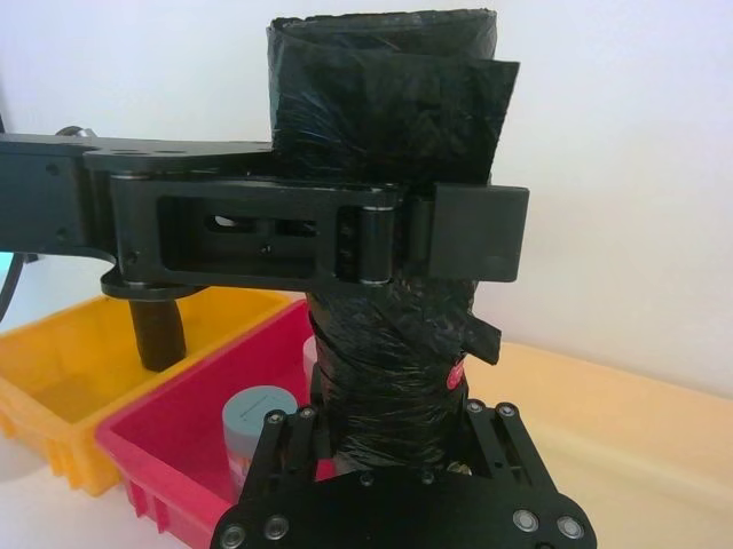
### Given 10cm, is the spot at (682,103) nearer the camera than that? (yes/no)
no

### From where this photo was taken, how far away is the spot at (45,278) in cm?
66.1cm

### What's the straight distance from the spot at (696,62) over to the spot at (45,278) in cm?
80.1cm

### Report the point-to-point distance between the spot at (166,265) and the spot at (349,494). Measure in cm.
6.8cm

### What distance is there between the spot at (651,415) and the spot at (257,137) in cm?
46.4cm

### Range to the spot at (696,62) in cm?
30.9cm

